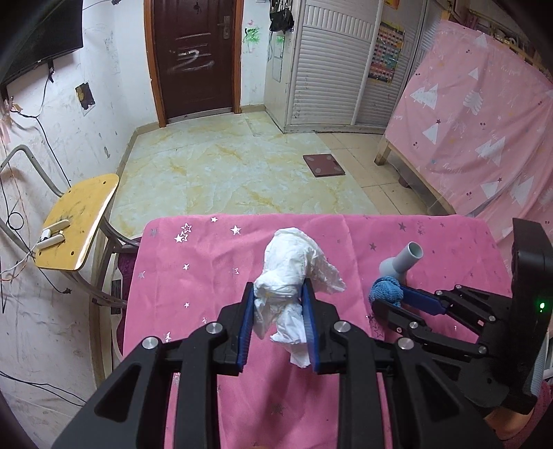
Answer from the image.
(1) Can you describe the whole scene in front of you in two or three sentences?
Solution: A table with a pink, star-patterned cover fills the foreground, with crumpled white material above it and a black mechanical gripper at the right near a crumpled blue item and a pale cylinder. Behind the table is a room with a tiled floor, a dark brown door, a light-coloured wardrobe and a chair with a yellowish wooden seat on the left. A pink curtain with white triangle shapes hangs at the upper right.
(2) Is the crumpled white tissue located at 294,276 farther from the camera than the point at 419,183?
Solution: Nope
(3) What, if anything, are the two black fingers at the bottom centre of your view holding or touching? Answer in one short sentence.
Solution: They are holding a crumpled piece of thin white material that looks like tissue.
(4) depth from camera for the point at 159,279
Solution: 0.18 m
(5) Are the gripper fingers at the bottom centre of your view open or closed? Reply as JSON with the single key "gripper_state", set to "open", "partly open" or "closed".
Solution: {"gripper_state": "partly open"}
